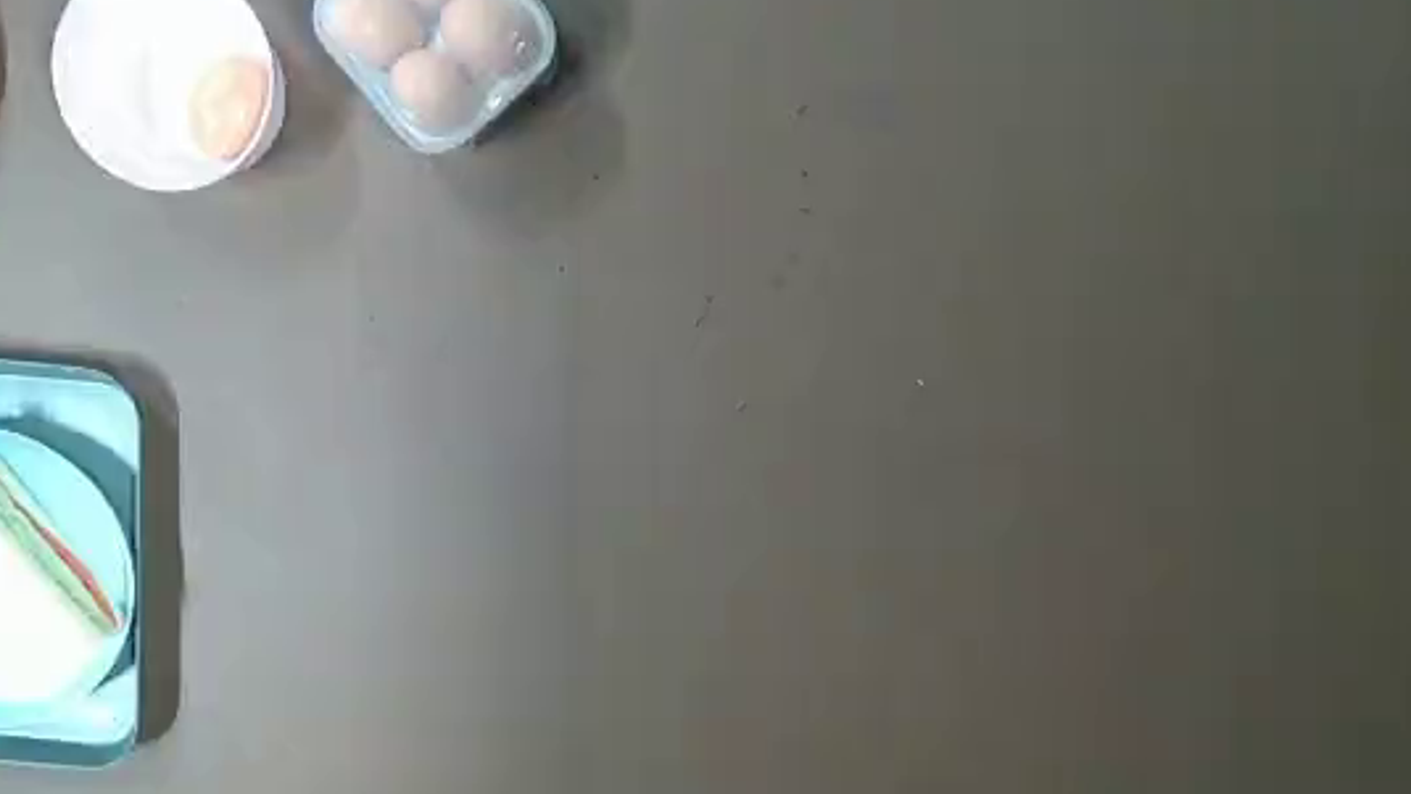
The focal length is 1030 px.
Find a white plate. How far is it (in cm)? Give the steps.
Position in the image: (141, 30)
Endpoints: (64, 120), (262, 27)
Span in pixels = sqrt((262 - 64)**2 + (120 - 27)**2) = 219 px
Physical span ~ 12.0 cm
Distance from the camera = focal length * physical span / span in pixels = 1030 * 12.0 / 219 = 56.4 cm
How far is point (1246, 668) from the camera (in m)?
0.619
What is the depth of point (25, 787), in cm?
64.8
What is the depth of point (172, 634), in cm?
63.1
